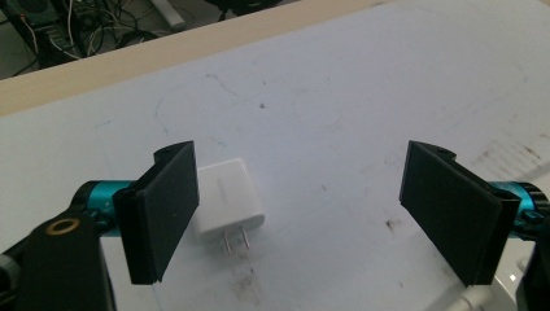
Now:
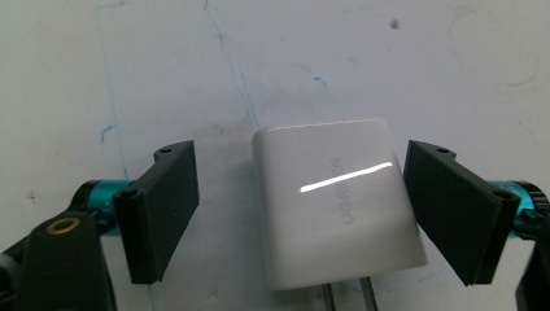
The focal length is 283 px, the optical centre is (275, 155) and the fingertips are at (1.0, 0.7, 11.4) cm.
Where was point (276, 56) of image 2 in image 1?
[197, 135]
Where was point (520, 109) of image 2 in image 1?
[332, 139]
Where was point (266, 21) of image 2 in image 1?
[190, 117]
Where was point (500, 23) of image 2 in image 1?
[320, 95]
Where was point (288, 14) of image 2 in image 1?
[202, 111]
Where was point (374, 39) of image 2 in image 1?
[251, 116]
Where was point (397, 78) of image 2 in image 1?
[264, 134]
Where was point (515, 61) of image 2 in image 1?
[329, 114]
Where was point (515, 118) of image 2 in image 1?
[329, 145]
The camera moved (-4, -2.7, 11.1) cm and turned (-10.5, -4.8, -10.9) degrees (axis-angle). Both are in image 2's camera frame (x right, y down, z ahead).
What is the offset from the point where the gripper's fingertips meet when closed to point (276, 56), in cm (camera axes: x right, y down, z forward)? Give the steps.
Match in image 1: (197, 135)
Lens distortion: small
Without the rotation = (197, 135) rotated by (10.5, 4.8, 10.9) degrees = (230, 70)
Disparity in x = 230 − 276 = -46 px
Pixels from centre = 230 − 275 = -45 px
Depth = (focal length × move right − pixels from centre × move ahead) ÷ disparity = (283 × (-4) − (-45) × 11.1) ÷ (-46) = (-1132 − (-499.5)) ÷ (-46) = -632.5 ÷ (-46) = 13.8 cm
Right of the camera = (x − centre x) × depth ÷ focal length = (276 − 275) × 13.8 ÷ 283 = 0.0 cm
Down from the camera = (y − centre y) × depth ÷ focal length = (56 − 155) × 13.8 ÷ 283 = -4.8 cm
Offset = (right, down, depth) − fingertips = (0.0, -4.8, 13.8) − (1.0, 0.7, 11.4) = (-1.0, -5.5, 2.4) cm
Between the fingers? no
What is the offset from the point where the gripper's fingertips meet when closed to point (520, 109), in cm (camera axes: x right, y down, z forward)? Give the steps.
Match in image 1: (332, 139)
Lens distortion: small
Without the rotation = (332, 139) rotated by (10.5, 4.8, 10.9) degrees = (366, 99)
Disparity in x = 366 − 520 = -154 px
Pixels from centre = 366 − 275 = 91 px
Depth = (focal length × move right − pixels from centre × move ahead) ÷ disparity = (283 × (-4) − 91 × 11.1) ÷ (-154) = (-1132 − 1010.1) ÷ (-154) = -2142.1 ÷ (-154) = 13.9 cm
Right of the camera ≈ 12.2 cm
Down from the camera ≈ -2.3 cm
Offset = (right, down, depth) − fingertips = (12.2, -2.3, 13.9) − (1.0, 0.7, 11.4) = (11.2, -3.0, 2.5) cm
Between the fingers? no
